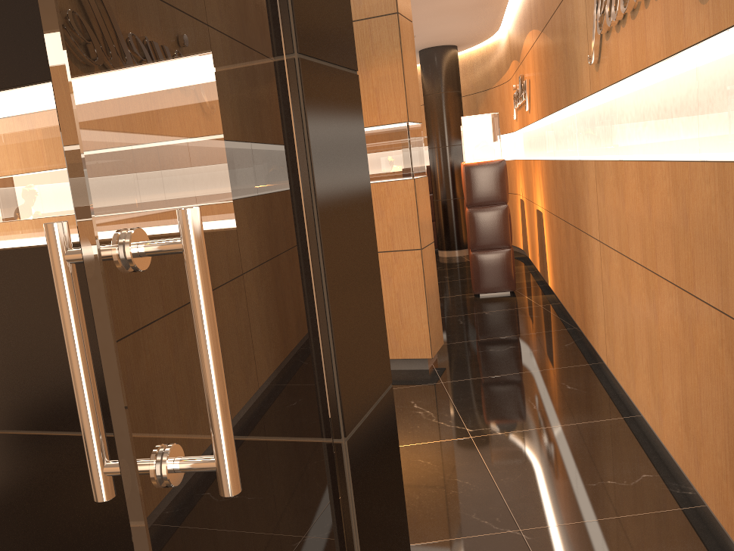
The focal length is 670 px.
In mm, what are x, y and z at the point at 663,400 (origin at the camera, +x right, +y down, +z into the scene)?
(1388, 587, 3150)

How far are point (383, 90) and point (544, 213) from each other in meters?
2.97

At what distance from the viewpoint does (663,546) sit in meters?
2.59

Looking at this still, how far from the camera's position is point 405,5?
484cm

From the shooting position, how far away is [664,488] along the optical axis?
3.01 metres

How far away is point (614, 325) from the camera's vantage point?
4.09 meters

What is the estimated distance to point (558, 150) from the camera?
5.75 metres

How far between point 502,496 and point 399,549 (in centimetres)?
132

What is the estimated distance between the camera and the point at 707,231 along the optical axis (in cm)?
238

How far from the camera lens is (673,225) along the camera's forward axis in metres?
2.75

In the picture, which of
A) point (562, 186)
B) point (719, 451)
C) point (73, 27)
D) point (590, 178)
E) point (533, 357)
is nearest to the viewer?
point (73, 27)

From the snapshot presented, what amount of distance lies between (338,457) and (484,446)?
2.24 meters

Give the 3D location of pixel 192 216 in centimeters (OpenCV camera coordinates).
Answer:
(-18, -6, 69)

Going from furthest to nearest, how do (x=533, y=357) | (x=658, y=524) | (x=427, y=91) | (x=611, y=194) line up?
(x=427, y=91) → (x=533, y=357) → (x=611, y=194) → (x=658, y=524)

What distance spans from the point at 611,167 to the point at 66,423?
3097mm

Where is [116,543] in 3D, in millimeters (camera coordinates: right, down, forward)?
(-690, 740, 1855)

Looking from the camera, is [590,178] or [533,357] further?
[533,357]

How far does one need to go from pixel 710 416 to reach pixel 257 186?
2.12 meters

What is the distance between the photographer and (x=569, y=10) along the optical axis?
4615 millimetres

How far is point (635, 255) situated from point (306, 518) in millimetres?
2661

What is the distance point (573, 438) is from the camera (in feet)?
11.9

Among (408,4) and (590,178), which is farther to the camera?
(408,4)
